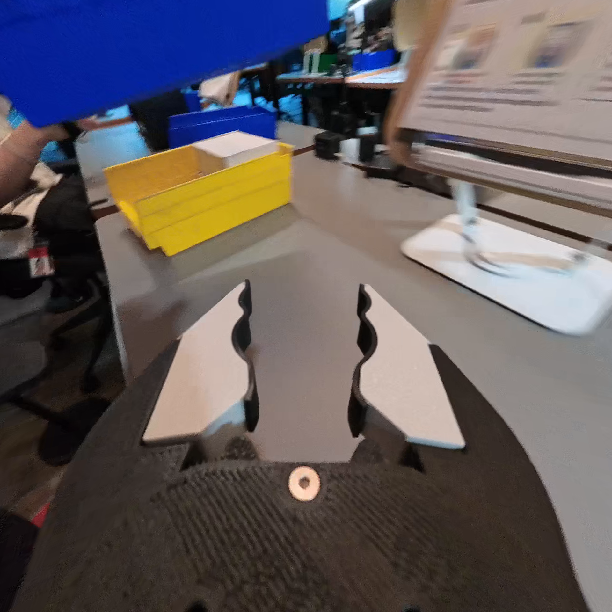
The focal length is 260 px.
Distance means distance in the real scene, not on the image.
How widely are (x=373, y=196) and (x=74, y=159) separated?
1.293m

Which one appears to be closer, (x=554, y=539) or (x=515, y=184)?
(x=554, y=539)

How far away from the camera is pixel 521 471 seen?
0.182ft

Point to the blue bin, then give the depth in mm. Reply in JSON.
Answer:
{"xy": [132, 49], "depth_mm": 191}

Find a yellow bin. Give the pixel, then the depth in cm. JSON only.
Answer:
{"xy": [212, 205], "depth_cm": 42.4}

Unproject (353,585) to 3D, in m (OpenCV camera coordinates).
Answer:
(0.007, 0.042, 0.039)

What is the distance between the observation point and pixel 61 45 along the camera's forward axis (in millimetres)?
175

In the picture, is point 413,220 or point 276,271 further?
point 413,220

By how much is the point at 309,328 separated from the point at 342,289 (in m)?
0.077

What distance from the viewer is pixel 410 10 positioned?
1464 mm

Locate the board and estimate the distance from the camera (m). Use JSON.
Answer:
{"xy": [516, 73], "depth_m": 0.215}

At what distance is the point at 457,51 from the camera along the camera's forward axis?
245mm

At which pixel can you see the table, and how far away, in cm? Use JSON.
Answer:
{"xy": [331, 231], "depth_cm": 44.6}

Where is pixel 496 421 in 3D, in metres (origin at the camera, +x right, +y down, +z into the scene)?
(0.048, 0.029, 0.065)

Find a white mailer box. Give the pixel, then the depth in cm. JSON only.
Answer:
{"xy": [238, 147], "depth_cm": 46.3}

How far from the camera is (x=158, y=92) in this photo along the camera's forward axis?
0.217m

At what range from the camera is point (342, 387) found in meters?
0.247

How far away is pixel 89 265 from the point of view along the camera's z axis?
869 mm

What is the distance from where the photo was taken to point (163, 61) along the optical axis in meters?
0.202

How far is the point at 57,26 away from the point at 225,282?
0.851 ft

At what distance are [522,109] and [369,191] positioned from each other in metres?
0.343

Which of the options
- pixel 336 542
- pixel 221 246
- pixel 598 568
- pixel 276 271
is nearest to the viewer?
pixel 336 542
